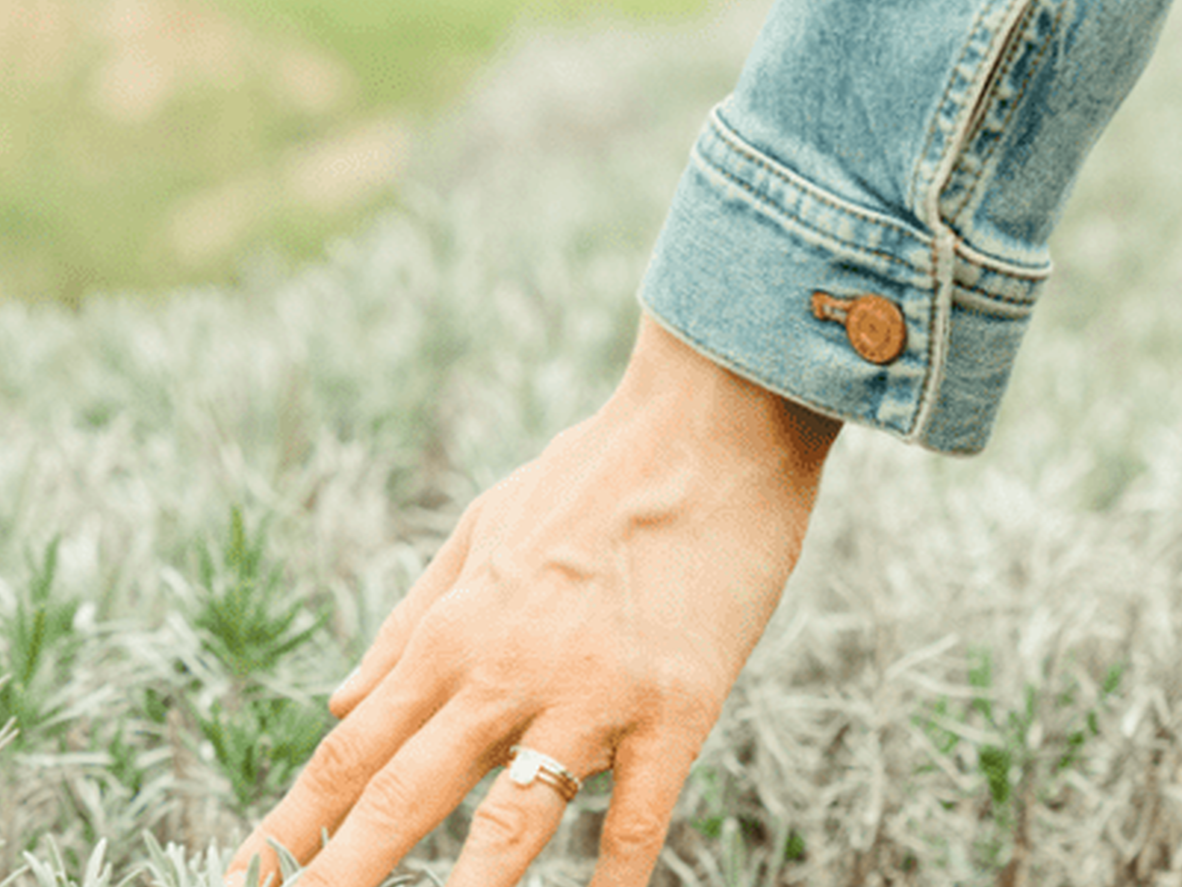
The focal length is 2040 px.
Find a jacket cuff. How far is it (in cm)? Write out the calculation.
Pixel: (826, 296)
Edge pixels: (667, 216), (1006, 384)
Span in pixels = sqrt((1006 - 667)^2 + (384 - 216)^2) = 378 px
Real span: about 10.0 cm
Depth = focal length * real span / span in pixels = 2040 * 10.0 / 378 = 54.0 cm
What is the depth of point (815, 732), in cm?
63.0
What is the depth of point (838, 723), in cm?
63.7
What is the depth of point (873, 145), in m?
0.53
